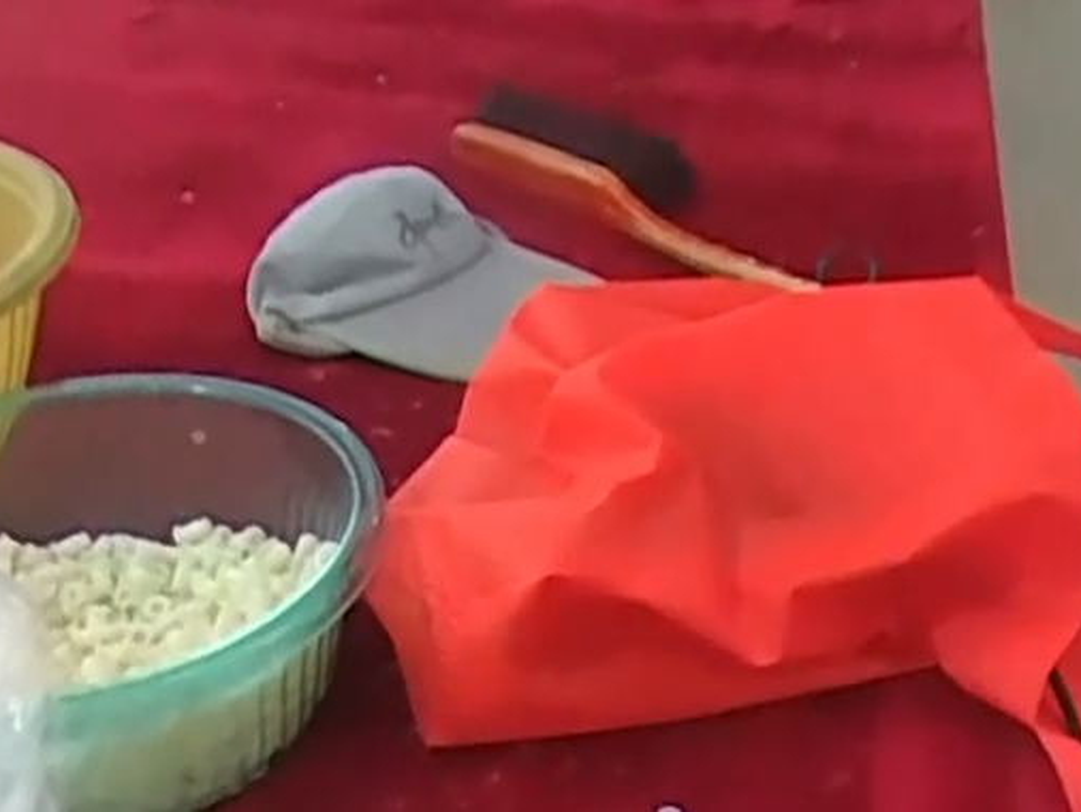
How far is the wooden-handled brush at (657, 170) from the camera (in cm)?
97.2
